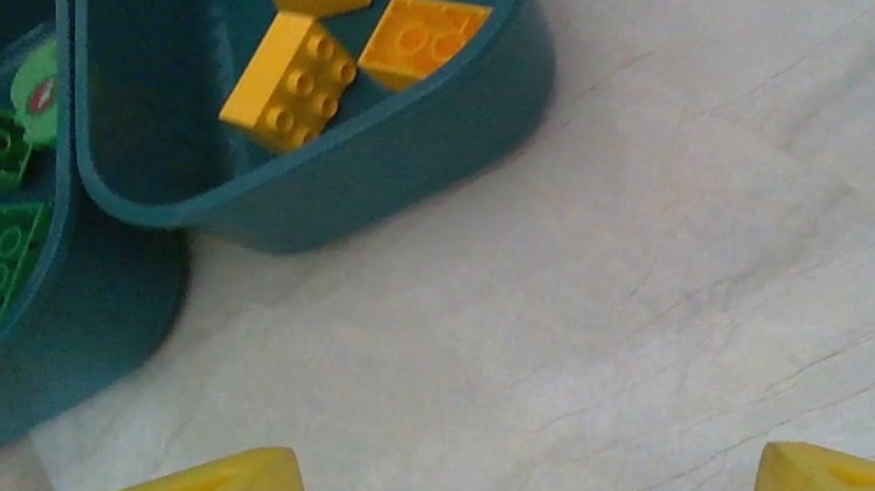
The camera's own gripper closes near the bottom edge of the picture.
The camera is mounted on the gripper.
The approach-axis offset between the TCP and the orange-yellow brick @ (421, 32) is 19 cm.
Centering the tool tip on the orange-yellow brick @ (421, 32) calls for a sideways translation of 4 cm left.
